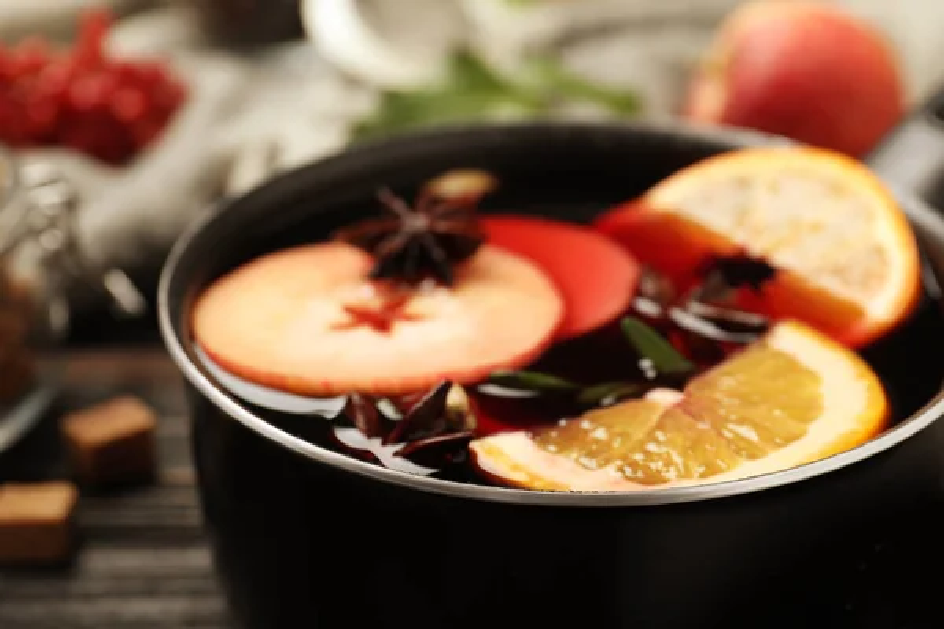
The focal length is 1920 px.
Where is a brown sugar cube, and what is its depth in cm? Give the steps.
Position in the image: (112, 442)
Opposite edges: (68, 448), (153, 436)
Apparent size = sqrt((153 - 68)**2 + (448 - 436)**2) = 86 px
Actual size ~ 1.9 cm
Depth = focal length * actual size / apparent size = 1920 * 1.9 / 86 = 42.4 cm
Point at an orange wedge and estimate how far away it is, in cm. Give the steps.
Position in the image: (707, 422)
Opposite edges: (477, 469), (880, 384)
Apparent size = sqrt((880 - 477)**2 + (469 - 384)**2) = 412 px
Actual size ~ 6.8 cm
Depth = focal length * actual size / apparent size = 1920 * 6.8 / 412 = 31.7 cm
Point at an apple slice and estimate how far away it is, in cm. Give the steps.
Position in the image: (372, 321)
Opposite edges: (192, 324), (560, 318)
Apparent size = sqrt((560 - 192)**2 + (324 - 318)**2) = 368 px
Actual size ~ 6.7 cm
Depth = focal length * actual size / apparent size = 1920 * 6.7 / 368 = 35.0 cm
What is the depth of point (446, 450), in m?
0.316
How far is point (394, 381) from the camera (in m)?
0.333
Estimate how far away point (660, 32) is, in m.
0.586
